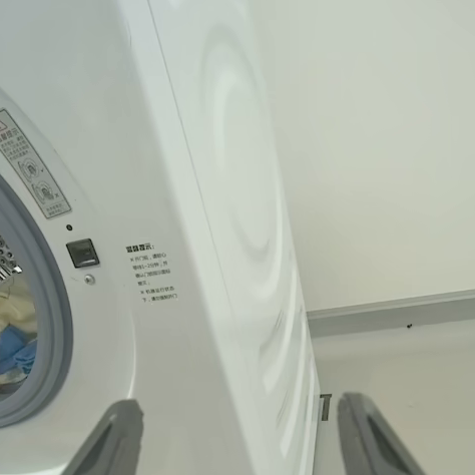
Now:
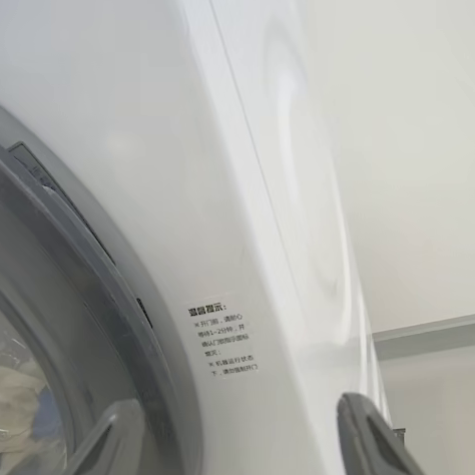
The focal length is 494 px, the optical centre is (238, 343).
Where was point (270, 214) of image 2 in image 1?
[192, 180]
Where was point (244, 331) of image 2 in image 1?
[167, 266]
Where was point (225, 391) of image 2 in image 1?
[153, 314]
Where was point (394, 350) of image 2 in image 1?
[330, 328]
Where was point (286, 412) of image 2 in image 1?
[198, 334]
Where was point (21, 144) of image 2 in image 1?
[3, 109]
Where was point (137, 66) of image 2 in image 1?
[94, 62]
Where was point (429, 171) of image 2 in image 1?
[366, 168]
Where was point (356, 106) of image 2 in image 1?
[304, 104]
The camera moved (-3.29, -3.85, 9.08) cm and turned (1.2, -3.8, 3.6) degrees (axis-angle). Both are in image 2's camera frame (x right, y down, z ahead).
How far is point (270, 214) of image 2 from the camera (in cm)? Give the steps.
In image 1: (192, 180)
Lens distortion: small
Corrected for the turn = (192, 180) rotated by (-1.2, 3.8, -3.6) degrees = (215, 194)
Shift in x = 215 − 270 = -55 px
Pixels from centre = 215 − 238 = -23 px
Depth = (focal length × move right − pixels from centre × move ahead) / shift = (494 × (-3.29) − (-23) × 9.08) / (-55) = (-1625.26 − (-208.84)) / (-55) = -1416.42 / (-55) = 25.8 cm
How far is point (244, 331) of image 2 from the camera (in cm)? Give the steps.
In image 1: (167, 266)
Lens distortion: small
Corrected for the turn = (167, 266) rotated by (-1.2, 3.8, -3.6) degrees = (196, 281)
Shift in y = 281 − 331 = -50 px
Pixels from centre = 281 − 343 = -62 px
Depth = (focal length × move down − pixels from centre × move ahead) / shift = (494 × (-3.85) − (-62) × 9.08) / (-50) = (-1901.9 − (-562.96)) / (-50) = -1338.94 / (-50) = 26.8 cm
